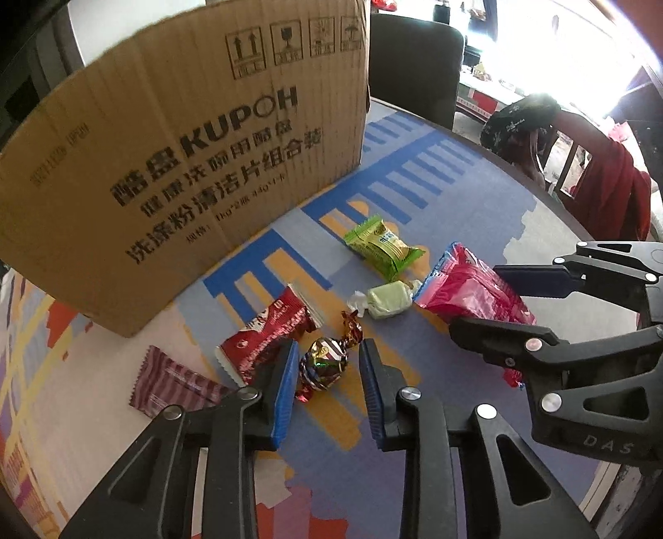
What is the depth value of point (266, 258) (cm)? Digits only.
16.6

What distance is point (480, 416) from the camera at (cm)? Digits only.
6.0

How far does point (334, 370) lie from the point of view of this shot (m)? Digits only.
0.115

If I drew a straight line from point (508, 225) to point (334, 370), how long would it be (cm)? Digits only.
18.1

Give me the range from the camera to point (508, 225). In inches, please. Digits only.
6.7

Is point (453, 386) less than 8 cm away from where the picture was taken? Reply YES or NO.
NO.

